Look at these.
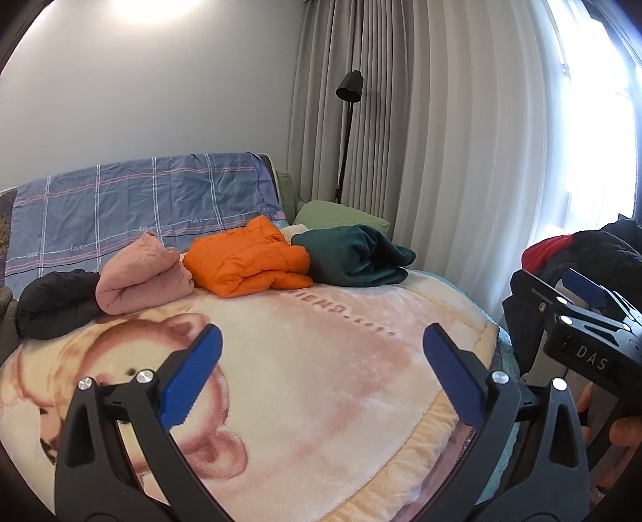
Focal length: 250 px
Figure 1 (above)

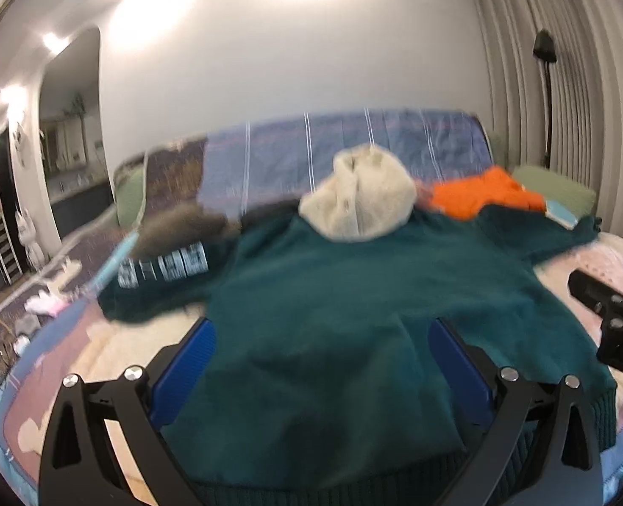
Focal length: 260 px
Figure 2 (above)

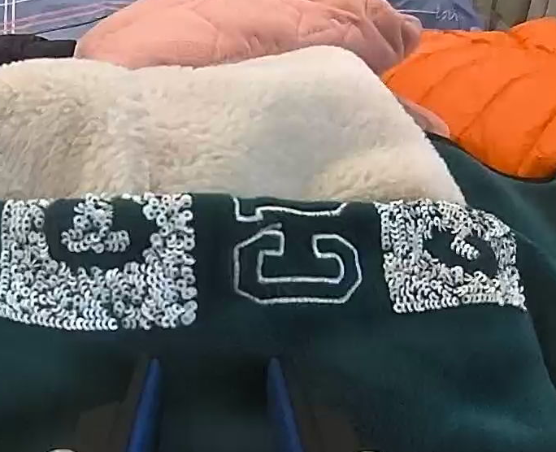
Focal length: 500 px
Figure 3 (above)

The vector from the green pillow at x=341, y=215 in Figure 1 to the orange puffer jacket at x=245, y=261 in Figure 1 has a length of 783 mm.
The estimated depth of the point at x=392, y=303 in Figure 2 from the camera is 332 mm.
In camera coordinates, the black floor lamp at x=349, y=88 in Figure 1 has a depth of 932 mm.
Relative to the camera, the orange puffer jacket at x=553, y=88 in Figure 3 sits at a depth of 320 mm.
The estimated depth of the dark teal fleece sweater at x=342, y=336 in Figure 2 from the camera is 273 mm.
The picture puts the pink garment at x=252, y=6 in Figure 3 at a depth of 242 mm.
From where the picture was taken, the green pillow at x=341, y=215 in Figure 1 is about 1204 mm away.
